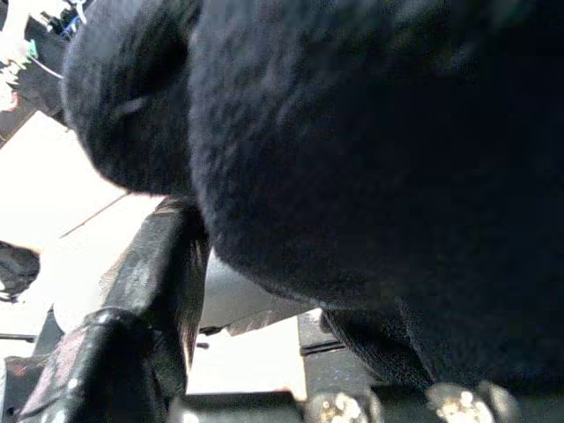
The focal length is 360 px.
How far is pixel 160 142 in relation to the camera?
0.059 m

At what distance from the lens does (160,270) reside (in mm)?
62

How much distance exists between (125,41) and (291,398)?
62 millimetres

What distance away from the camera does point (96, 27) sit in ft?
0.194

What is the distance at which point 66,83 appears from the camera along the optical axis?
6.2 centimetres

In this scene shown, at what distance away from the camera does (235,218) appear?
5.8cm

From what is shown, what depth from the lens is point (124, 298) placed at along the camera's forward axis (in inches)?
2.30

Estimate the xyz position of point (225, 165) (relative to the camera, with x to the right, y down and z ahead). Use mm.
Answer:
(-9, -7, 56)

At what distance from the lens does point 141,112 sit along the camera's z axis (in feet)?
0.193

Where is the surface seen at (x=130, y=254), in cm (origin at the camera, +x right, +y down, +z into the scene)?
(-2.8, 0.9, 6.7)

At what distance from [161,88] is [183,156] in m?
0.011

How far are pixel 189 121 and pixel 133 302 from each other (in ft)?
0.100

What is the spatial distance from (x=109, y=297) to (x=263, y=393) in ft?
0.098

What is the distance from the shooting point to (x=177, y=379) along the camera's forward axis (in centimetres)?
6.4

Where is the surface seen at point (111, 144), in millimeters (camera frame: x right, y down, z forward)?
(-28, -11, 60)

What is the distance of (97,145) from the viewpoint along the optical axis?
0.061 meters

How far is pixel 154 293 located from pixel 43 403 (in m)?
0.024
